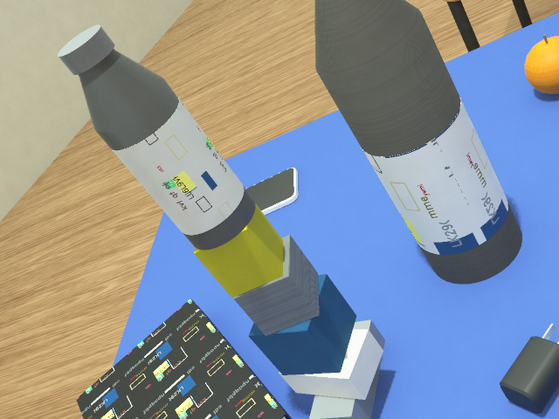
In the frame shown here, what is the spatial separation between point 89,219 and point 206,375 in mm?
2180

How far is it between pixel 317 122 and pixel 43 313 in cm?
168.6

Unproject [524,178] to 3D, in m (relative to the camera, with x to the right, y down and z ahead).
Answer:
(0.240, -0.030, 0.662)

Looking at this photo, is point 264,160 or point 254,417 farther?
point 264,160

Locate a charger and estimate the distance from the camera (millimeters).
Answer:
[537,372], 472 millimeters

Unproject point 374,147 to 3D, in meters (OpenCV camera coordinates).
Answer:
(0.073, -0.048, 0.527)

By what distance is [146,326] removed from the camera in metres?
0.819

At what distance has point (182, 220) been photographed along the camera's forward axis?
44.6 centimetres

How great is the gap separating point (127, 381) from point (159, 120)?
38.4 cm

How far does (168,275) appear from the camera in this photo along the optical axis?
878 mm

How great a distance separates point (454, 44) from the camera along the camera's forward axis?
2.218 m

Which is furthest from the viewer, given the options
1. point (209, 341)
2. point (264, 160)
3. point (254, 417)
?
point (264, 160)

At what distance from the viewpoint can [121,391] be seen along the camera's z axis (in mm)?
697

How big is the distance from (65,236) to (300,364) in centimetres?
233.9

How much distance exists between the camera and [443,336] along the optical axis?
57.4 cm

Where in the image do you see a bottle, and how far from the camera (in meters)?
[159,141], 0.411 meters

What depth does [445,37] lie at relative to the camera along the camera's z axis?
229.1 cm

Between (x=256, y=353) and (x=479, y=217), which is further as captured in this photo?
(x=256, y=353)

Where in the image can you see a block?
[284, 293]

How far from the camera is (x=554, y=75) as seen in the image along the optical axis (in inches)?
27.42
